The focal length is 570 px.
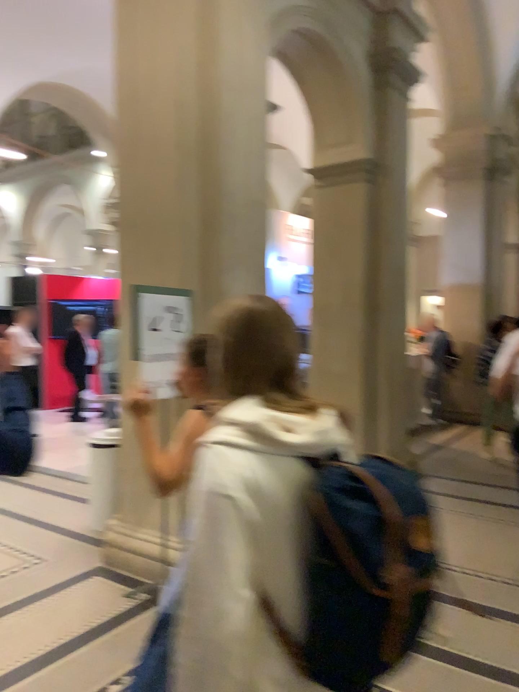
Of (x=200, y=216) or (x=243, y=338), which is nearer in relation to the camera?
(x=243, y=338)

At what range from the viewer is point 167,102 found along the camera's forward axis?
140 inches

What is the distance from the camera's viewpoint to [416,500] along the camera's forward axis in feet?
3.35

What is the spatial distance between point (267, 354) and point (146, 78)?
3.05 meters

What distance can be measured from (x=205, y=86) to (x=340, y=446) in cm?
314

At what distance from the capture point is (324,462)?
3.48 feet

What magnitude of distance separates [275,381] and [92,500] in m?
3.71

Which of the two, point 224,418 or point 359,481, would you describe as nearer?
point 359,481

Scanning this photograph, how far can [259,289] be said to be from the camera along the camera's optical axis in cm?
388

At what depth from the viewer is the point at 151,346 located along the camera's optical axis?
3107mm

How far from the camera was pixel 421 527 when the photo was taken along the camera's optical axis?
39.8 inches

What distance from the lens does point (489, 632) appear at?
286 cm

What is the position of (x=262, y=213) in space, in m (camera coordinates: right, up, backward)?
(0.01, 0.89, -3.94)

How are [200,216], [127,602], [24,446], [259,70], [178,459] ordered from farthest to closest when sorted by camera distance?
[259,70]
[200,216]
[127,602]
[178,459]
[24,446]

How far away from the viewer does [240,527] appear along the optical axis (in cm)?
101

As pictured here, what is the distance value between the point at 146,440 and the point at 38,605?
197 centimetres

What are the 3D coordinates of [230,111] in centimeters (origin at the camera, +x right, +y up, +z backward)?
(-20, 148, -365)

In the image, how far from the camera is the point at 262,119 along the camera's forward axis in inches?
155

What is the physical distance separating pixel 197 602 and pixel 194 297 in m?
2.67

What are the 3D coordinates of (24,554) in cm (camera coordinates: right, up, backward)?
(-163, -145, -397)

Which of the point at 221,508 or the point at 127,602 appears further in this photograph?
the point at 127,602

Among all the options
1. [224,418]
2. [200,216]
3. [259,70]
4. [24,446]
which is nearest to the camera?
[224,418]

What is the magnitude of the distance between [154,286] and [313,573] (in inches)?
97.1
